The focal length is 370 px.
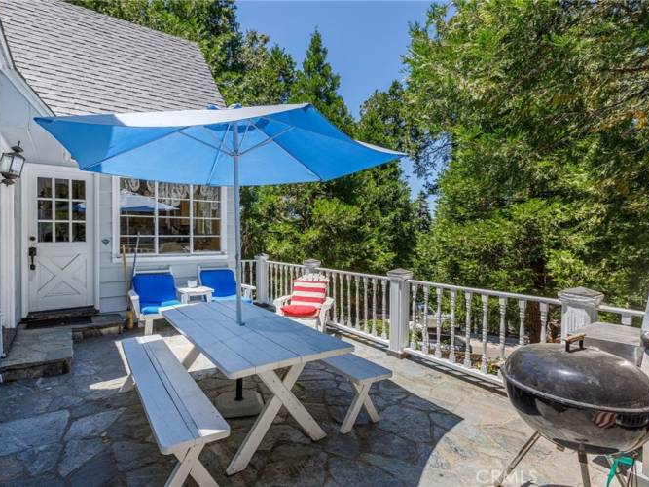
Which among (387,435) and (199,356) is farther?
(199,356)

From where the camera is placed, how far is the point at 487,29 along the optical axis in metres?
4.84

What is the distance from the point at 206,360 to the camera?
4013 millimetres

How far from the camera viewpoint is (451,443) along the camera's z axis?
2623 millimetres

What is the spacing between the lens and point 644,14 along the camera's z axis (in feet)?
11.3

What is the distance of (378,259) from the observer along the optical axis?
1018 centimetres

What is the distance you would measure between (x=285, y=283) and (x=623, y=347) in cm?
484

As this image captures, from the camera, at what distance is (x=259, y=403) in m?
3.08

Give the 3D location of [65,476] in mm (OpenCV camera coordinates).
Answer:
(-1545, 1389, 2142)

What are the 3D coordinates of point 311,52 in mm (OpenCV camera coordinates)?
(-385, -5482, 10698)

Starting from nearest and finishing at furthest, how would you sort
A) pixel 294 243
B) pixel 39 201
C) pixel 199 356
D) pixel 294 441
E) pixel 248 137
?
pixel 294 441 < pixel 248 137 < pixel 199 356 < pixel 39 201 < pixel 294 243

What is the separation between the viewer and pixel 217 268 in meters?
6.32

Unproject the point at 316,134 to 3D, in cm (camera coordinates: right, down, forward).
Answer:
(-7, -86, 297)

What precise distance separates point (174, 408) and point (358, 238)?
845 centimetres

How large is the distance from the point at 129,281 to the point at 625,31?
6.74m

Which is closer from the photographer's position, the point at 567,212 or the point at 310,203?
the point at 567,212

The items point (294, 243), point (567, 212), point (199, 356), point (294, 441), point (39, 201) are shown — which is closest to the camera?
point (294, 441)

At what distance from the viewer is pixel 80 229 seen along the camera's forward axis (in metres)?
5.54

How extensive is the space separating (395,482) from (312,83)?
33.4ft

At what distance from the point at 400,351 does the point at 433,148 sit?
33.0 feet

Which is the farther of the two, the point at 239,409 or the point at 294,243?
the point at 294,243

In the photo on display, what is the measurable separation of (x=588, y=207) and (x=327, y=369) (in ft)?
16.0

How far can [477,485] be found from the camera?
2198 millimetres
